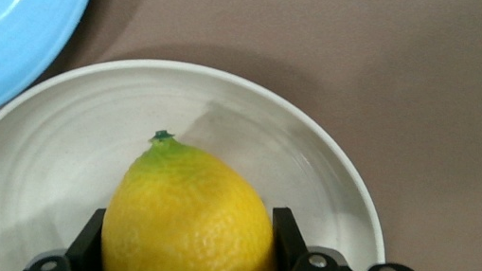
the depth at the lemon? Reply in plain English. Maybe 4.3 inches.
